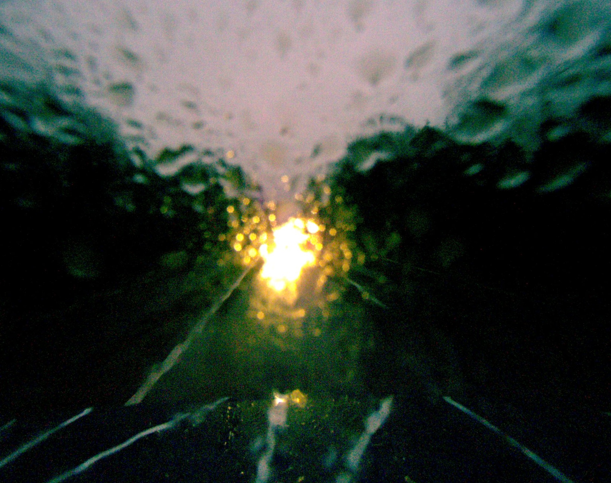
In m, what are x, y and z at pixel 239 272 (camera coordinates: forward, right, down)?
(13.77, -2.86, 1.32)

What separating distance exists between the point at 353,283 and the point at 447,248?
1357 centimetres

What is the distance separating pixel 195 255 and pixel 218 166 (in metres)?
27.0

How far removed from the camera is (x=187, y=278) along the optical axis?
42.7 feet

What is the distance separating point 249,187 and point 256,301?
60.2m

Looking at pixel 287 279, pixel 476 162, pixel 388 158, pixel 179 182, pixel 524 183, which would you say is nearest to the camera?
pixel 287 279

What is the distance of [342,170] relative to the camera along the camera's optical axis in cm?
5775

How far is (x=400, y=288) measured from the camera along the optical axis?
30.8 ft

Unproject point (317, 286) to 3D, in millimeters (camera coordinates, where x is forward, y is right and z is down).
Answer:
(9540, 347, 1316)

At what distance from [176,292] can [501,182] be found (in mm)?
25218

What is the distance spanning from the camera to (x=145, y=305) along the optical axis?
8.13m

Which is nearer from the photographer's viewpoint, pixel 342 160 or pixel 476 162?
pixel 476 162

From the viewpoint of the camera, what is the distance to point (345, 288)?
926cm

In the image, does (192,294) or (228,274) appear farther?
(228,274)

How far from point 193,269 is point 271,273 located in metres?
5.57

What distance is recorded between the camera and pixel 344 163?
56218mm

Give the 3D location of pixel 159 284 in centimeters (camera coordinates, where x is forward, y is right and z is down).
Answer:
(1150, -534, 158)

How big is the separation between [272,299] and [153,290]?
4.81 metres

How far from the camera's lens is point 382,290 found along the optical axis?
8.99m

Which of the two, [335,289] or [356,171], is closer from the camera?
[335,289]

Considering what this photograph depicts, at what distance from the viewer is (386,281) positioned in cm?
1056

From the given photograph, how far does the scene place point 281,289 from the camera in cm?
936

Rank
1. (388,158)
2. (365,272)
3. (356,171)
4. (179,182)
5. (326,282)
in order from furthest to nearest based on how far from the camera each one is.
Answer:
1. (356,171)
2. (388,158)
3. (179,182)
4. (365,272)
5. (326,282)
